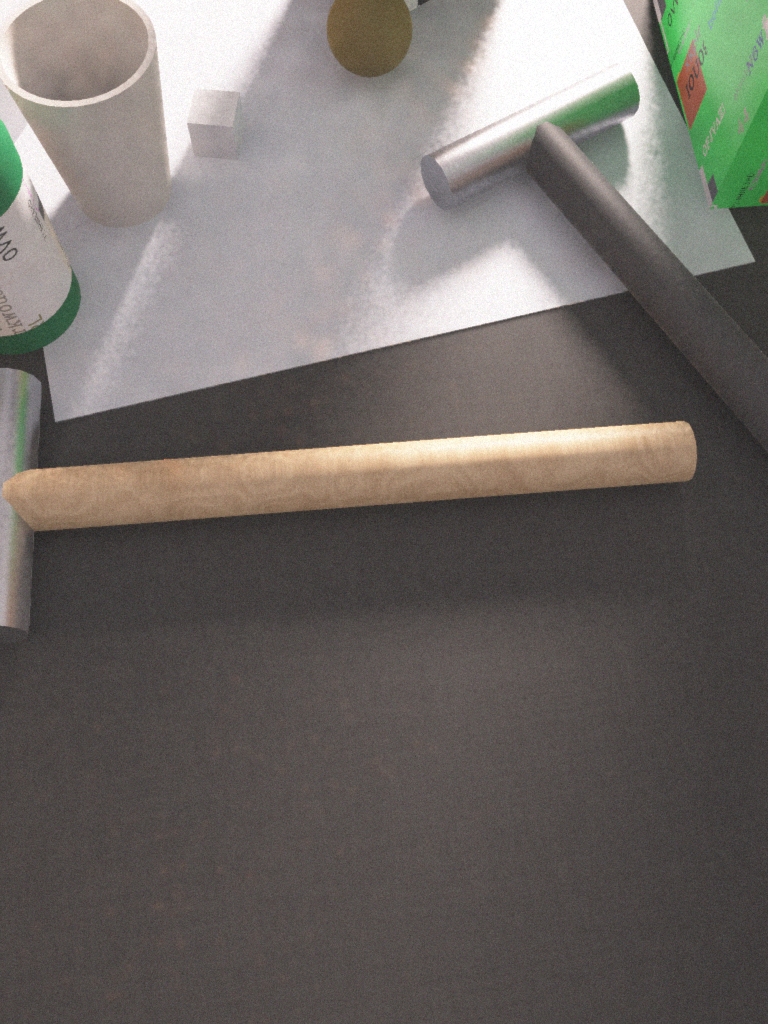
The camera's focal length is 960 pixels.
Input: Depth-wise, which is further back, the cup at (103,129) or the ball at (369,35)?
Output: The ball
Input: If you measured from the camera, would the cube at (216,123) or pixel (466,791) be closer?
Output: Pixel (466,791)
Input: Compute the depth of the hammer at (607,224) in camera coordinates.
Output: Approximately 43.2 centimetres
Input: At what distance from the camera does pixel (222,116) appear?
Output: Approximately 45.5 centimetres
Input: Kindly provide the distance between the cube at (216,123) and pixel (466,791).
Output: Approximately 32.2 centimetres
